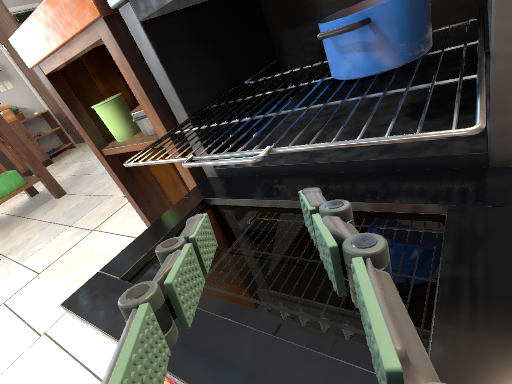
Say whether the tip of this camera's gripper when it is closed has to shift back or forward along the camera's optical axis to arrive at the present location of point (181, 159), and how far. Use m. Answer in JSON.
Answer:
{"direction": "forward", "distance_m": 0.347}

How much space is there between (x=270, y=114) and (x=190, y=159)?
17.6 cm

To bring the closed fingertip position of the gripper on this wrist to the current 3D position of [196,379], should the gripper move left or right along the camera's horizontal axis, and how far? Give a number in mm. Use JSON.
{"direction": "left", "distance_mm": 72}

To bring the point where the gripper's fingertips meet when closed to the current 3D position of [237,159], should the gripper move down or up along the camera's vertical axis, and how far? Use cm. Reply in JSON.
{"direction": "up", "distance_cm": 6.8}

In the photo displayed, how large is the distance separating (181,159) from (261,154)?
0.189 m

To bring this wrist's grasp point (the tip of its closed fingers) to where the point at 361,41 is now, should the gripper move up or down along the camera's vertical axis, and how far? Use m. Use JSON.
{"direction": "up", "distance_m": 0.266}

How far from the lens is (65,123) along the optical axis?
4.756 m

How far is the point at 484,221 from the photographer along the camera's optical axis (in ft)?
1.306

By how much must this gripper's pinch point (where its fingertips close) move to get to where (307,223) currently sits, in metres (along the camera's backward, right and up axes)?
(-0.002, 0.030, 0.005)

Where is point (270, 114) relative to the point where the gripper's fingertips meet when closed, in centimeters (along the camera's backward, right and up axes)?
(-38.5, 2.7, 17.0)

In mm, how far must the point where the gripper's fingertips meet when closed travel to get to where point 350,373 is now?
228

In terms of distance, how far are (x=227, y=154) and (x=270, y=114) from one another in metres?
0.154

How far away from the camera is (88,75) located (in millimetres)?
1132

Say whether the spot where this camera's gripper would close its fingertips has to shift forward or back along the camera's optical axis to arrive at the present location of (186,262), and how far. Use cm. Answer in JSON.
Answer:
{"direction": "back", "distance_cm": 3.3}

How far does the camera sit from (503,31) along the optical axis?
15.34 inches

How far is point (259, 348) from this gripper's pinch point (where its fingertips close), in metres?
0.251

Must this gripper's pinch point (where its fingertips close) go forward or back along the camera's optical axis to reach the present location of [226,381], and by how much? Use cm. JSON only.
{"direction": "forward", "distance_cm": 16.8}

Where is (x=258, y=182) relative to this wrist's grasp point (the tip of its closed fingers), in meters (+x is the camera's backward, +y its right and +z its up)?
(-0.573, 0.006, 0.048)

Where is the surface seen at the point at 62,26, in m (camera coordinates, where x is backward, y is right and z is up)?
(-0.781, -0.515, 0.440)
